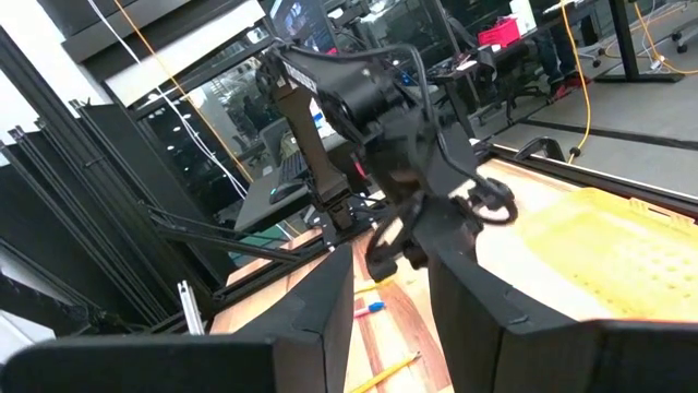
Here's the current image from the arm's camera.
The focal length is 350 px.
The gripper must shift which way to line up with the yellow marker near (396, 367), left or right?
Right
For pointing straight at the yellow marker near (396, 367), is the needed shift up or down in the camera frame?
Down
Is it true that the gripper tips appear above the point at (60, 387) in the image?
Yes
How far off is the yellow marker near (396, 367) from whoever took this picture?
Approximately 41.8 centimetres
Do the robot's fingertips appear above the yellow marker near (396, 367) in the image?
Yes
